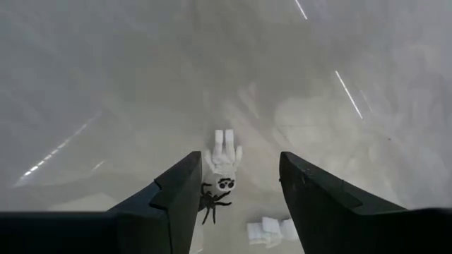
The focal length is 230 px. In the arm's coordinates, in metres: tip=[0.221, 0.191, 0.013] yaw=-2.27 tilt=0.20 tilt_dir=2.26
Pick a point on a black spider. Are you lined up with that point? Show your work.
Black spider: at (207, 200)
Where the gripper would land: (245, 144)
Offset right in the image ≈ -0.022 m
Offset up in the image ≈ -0.039 m
Image right, in the arm's axes = (cos(yaw), sin(yaw)) = (cos(-2.27), sin(-2.27)) = (-0.644, -0.765)
Image up, in the arm's axes = (-sin(yaw), cos(yaw)) = (0.765, -0.644)
Move = offset right × image right + offset up × image up = -0.022 × (-0.644, -0.765) + (-0.039) × (0.765, -0.644) = (-0.016, 0.042) m
Target = tip + move = (0.221, 0.191) + (-0.016, 0.042) = (0.205, 0.233) m
Length of the move = √((-0.016)² + 0.042²) = 0.045 m
Lined up (within 0.02 m)? 0.045 ≥ 0.02, so no
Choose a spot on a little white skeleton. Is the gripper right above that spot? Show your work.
Little white skeleton: at (223, 159)
Where the gripper would land: (245, 144)
Offset right in the image ≈ -0.012 m
Offset up in the image ≈ -0.009 m
Image right, in the arm's axes = (cos(yaw), sin(yaw)) = (cos(-2.27), sin(-2.27)) = (-0.644, -0.765)
Image up, in the arm's axes = (-sin(yaw), cos(yaw)) = (0.765, -0.644)
Move = offset right × image right + offset up × image up = -0.012 × (-0.644, -0.765) + (-0.009) × (0.765, -0.644) = (0.001, 0.015) m
Target = tip + move = (0.221, 0.191) + (0.001, 0.015) = (0.222, 0.206) m
Length of the move = √(0.001² + 0.015²) = 0.015 m
Lined up (within 0.02 m)? 0.015 < 0.02, so yes
